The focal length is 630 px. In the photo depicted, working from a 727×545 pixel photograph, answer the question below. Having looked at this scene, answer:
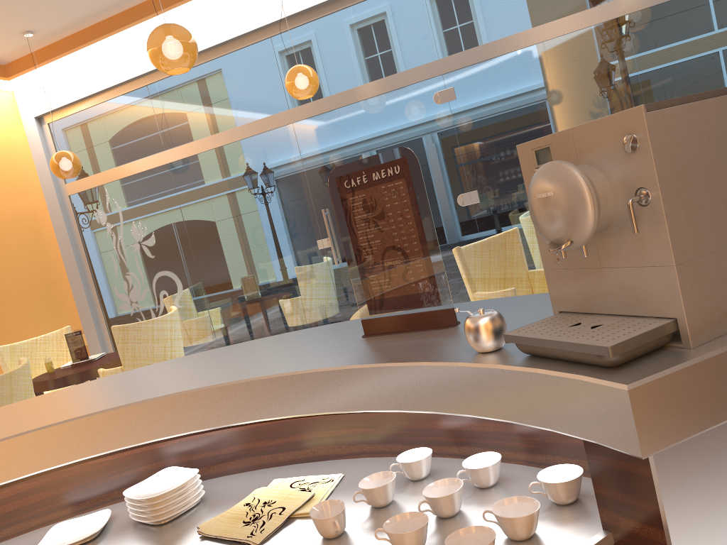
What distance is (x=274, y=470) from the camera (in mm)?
1588

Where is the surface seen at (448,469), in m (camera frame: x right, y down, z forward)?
(0.18, 0.42, 1.34)

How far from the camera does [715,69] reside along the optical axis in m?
5.20

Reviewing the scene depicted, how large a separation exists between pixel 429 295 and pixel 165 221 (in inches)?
253

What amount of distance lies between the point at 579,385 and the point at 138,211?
23.8ft

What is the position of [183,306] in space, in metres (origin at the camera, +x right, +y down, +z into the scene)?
(-2.13, 0.40, 7.45)

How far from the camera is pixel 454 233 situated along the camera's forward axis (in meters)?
6.18

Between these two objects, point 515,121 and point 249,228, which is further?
point 249,228

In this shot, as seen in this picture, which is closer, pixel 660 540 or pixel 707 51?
pixel 660 540

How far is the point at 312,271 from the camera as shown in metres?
6.78

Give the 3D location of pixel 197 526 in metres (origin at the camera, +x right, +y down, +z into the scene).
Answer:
(-0.36, 0.55, 1.37)

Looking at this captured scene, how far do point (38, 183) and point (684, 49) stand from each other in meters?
7.16

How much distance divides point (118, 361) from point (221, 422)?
4.62 meters

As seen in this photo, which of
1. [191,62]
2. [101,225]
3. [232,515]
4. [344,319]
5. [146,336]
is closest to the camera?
[232,515]

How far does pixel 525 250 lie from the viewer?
5.98 metres

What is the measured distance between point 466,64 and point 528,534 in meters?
5.44

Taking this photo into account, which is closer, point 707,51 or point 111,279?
point 707,51

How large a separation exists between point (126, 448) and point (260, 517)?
1.34ft

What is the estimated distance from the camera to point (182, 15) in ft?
21.7

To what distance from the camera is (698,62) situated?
206 inches

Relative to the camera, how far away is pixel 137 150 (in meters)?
7.30

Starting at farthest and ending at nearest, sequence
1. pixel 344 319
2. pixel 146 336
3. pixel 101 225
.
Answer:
pixel 101 225, pixel 344 319, pixel 146 336

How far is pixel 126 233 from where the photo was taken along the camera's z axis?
755 centimetres
